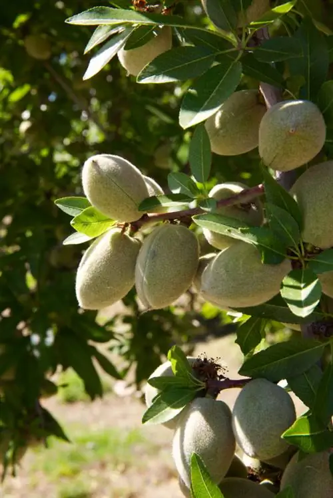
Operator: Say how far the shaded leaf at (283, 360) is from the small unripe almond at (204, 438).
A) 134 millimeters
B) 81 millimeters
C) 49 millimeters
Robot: C
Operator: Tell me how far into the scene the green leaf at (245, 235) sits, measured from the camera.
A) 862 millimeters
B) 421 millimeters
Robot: B
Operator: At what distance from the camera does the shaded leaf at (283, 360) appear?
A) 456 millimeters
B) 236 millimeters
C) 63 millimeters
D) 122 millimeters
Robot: A
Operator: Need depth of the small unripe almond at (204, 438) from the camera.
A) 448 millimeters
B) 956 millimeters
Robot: A
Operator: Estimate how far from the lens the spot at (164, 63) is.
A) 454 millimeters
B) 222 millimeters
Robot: A
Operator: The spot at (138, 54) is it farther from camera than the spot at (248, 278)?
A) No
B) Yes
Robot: B
